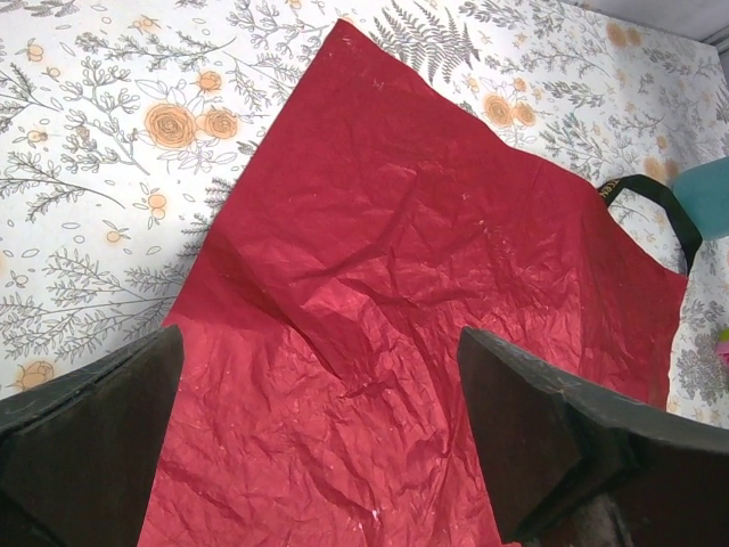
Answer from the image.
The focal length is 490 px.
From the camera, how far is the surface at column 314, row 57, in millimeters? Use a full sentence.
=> In this image, the depth of the surface at column 314, row 57 is roughly 460 mm.
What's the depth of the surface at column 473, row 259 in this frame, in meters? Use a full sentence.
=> The camera is separated from the surface at column 473, row 259 by 0.486 m.
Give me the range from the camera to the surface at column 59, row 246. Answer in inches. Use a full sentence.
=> The depth of the surface at column 59, row 246 is 12.7 in.
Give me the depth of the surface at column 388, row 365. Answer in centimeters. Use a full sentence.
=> Measured from the camera, the surface at column 388, row 365 is 41.5 cm away.
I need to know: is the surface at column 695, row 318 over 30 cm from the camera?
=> Yes.
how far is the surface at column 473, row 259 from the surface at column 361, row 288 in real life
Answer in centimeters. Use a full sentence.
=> In the real scene, the surface at column 361, row 288 and the surface at column 473, row 259 are separated by 12.9 cm, point to point.
